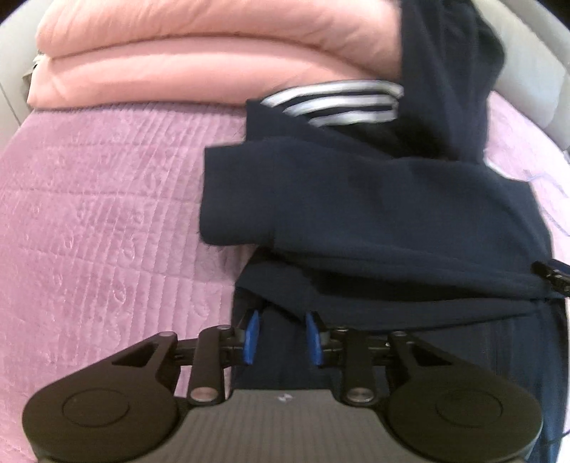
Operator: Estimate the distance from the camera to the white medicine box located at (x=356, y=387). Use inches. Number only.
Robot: No white medicine box in this image
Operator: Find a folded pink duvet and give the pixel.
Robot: (x=178, y=64)
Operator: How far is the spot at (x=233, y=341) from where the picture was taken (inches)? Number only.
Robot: 3.9
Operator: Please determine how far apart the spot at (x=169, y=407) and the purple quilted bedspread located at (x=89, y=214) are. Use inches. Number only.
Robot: 8.7
